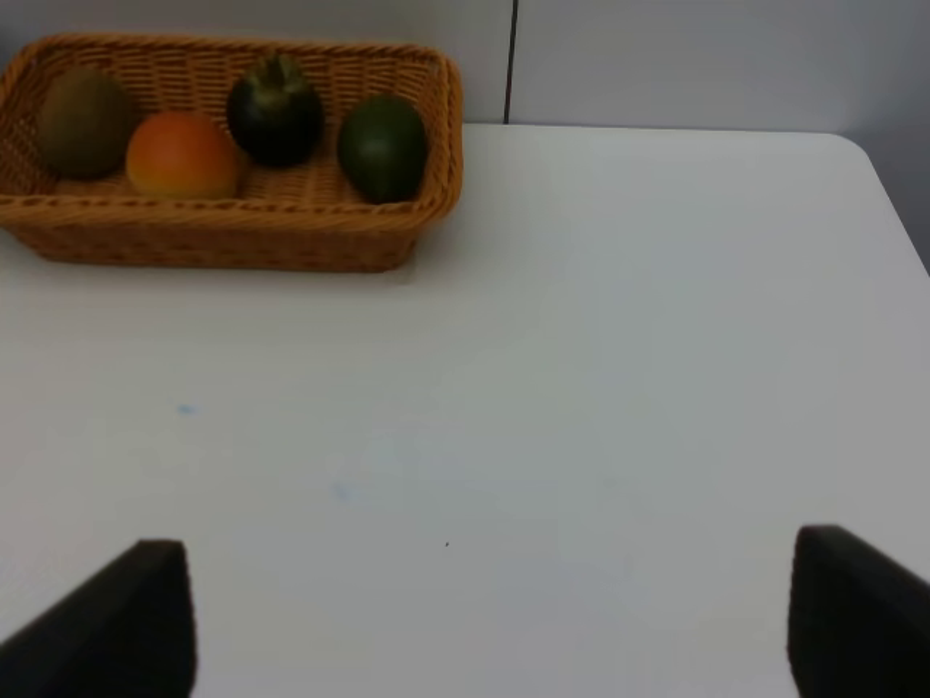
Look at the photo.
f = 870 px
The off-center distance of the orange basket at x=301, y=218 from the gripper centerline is 3.6 inches to the left.
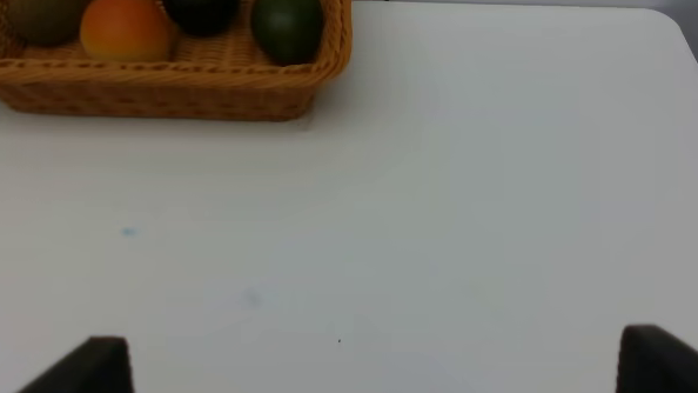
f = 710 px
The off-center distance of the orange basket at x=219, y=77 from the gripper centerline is 3.7 inches to the left.
